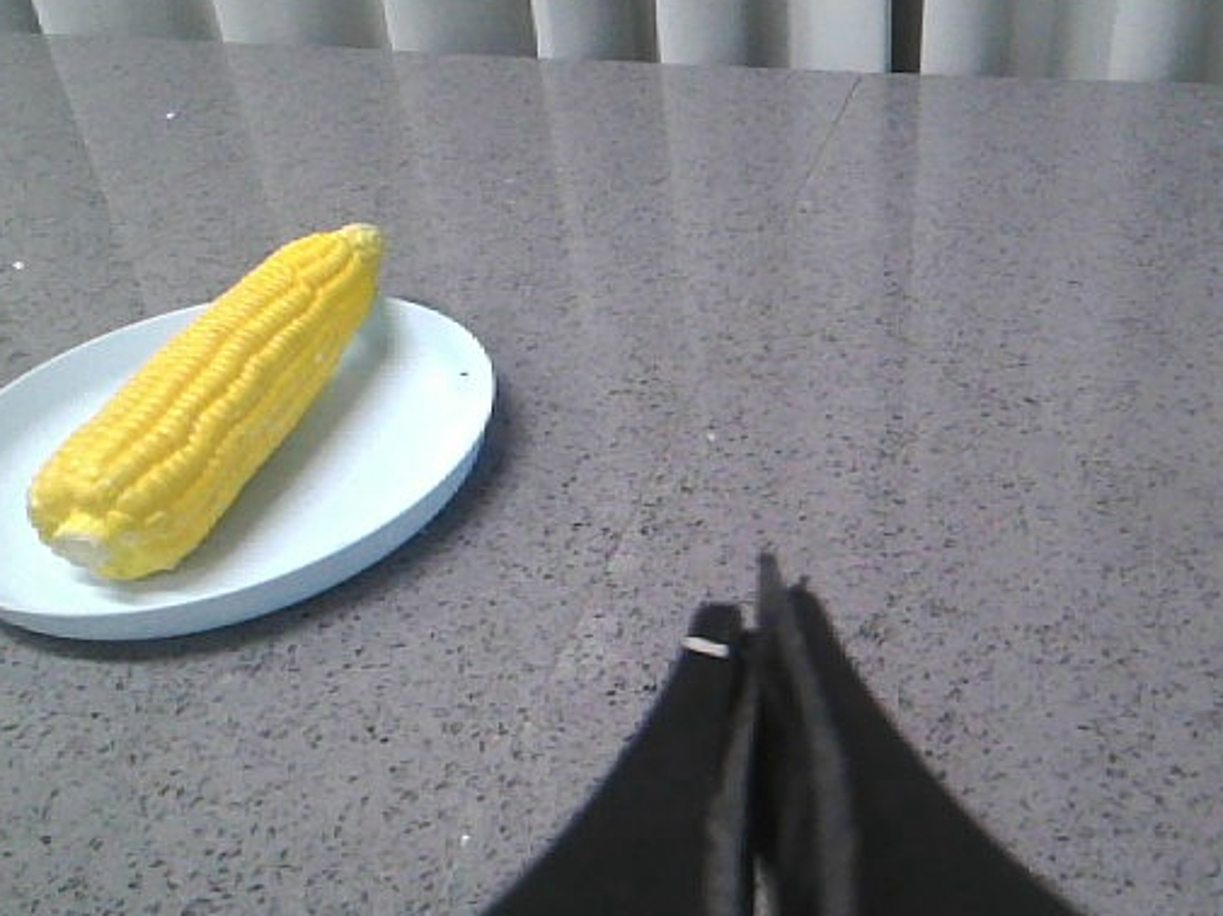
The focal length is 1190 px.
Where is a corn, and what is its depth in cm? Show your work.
Location: (148, 476)
Opposite edges: (169, 343), (272, 449)
Size in the image = sqrt((272 - 169)^2 + (449 - 343)^2) = 148 px
Actual size ≈ 4.7 cm
Depth = focal length * actual size / size in the image = 1190 * 4.7 / 148 = 37.8 cm
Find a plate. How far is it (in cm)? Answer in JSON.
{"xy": [386, 447], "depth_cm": 42.2}
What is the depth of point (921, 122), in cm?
67.8
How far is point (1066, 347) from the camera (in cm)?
46.7
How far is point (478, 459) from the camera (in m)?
0.419
